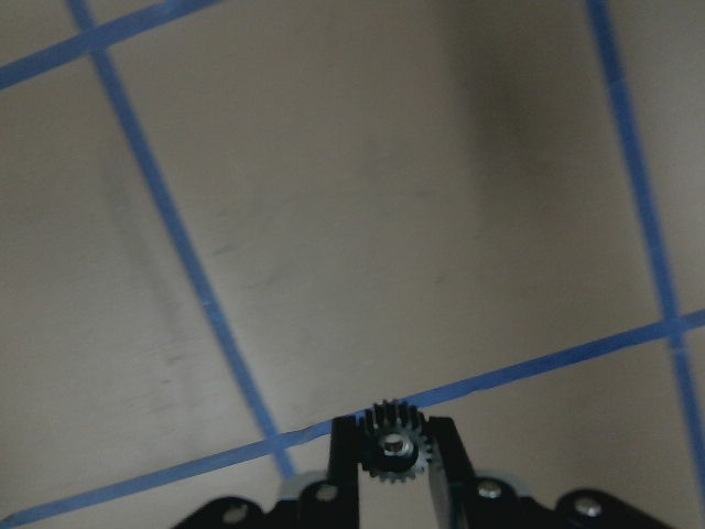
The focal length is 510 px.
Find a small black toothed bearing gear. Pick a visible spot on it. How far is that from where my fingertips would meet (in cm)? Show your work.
Where the fingertips would meet: pixel (392, 449), depth ≈ 16.0 cm
Small black toothed bearing gear: pixel (394, 435), depth ≈ 14.1 cm
Forward = object depth − fingertip depth = 14.1 − 16.0 = -1.9 cm
Right of the fingertips ≈ -0.1 cm
Down from the fingertips ≈ -1.1 cm
Total distance = √(forward² + right² + down²) = √((-1.9)² + (-0.1)² + (-1.1)²) = 2.2 cm
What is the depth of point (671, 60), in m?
0.253
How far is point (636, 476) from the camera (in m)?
0.312
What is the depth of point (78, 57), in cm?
25.5
